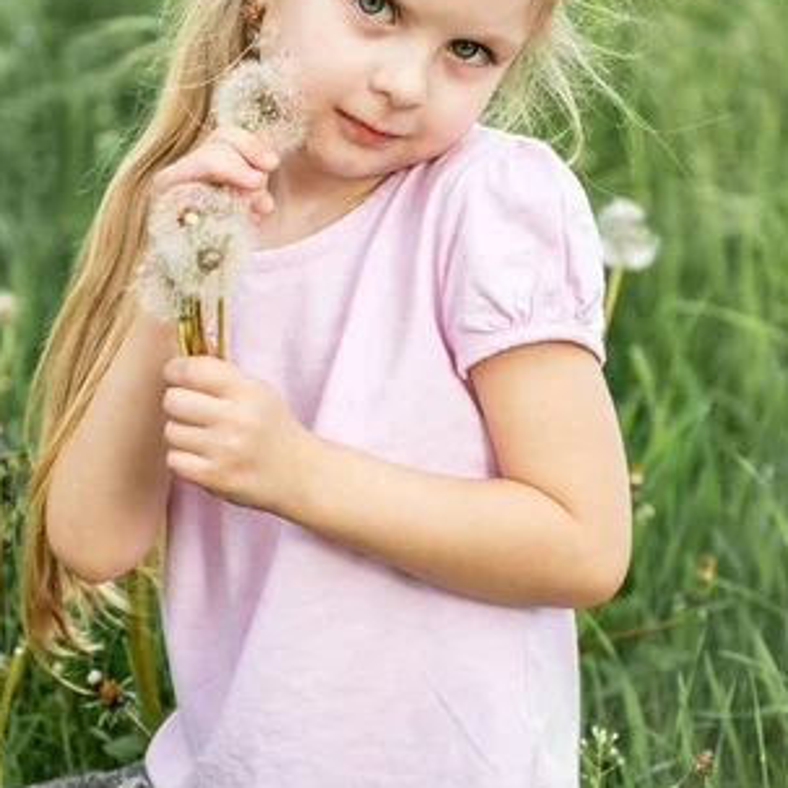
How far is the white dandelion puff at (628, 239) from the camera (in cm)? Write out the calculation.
Edges: (627, 198), (627, 272)
True size ≈ 9.1 cm
Apparent size = 272 − 198 = 74 px
Focal length ≈ 2200 px
Depth = focal length × true size ÷ apparent size = 2200 × 9.1 ÷ 74 = 270.5 cm
